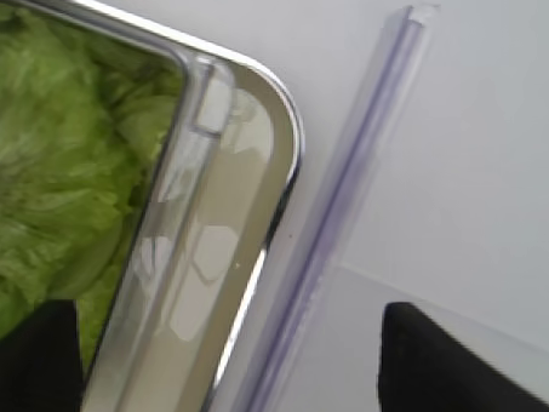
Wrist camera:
the lettuce at 23,153 lateral position vs fingertips	Left: 7 centimetres.
fingers to the lettuce at 23,153 forward along the approach axis	9 centimetres.
Wrist camera up/down from the gripper axis toward the lettuce at 23,153	Up.
